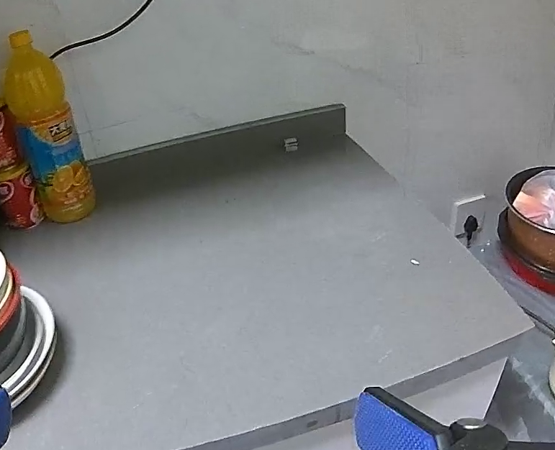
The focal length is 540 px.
Prompt: How much extra depth does the spot at pixel (x=183, y=172) have over the spot at pixel (x=106, y=420)? No need to be exact.
Response: 37 cm.

Prompt: What's the distance to the spot at pixel (x=316, y=193) from the camera position? No need to be exact.
Response: 74 cm.

Prompt: Checking: how far is the spot at pixel (x=122, y=30) from my camera right now? No need to be exact.
Response: 69 cm.

Prompt: So how far is the spot at pixel (x=541, y=304) from the spot at pixel (x=183, y=172)? No need to be exact.
Response: 65 cm.

Prompt: Find the depth of the spot at pixel (x=513, y=49). No need to be exact.
Response: 94 cm.

Prompt: Camera-to-spot at pixel (x=202, y=177) range? No need to be exact.
Response: 79 cm.

Prompt: How far from the spot at pixel (x=122, y=30) is the spot at pixel (x=513, y=49)? No need to be exact.
Response: 73 cm.

